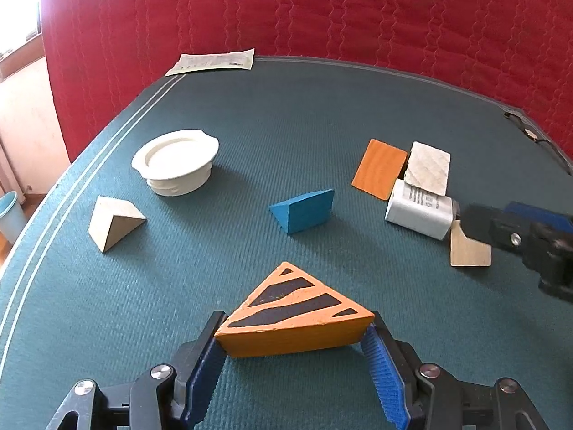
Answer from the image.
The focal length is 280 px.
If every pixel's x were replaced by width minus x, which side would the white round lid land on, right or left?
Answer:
right
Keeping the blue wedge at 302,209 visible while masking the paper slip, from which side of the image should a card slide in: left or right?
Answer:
left
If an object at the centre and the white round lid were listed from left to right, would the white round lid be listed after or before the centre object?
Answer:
before
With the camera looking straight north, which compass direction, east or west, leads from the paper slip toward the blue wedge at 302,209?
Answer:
east
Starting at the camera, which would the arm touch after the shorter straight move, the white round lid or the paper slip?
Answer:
the white round lid
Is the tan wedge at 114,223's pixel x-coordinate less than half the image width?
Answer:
yes
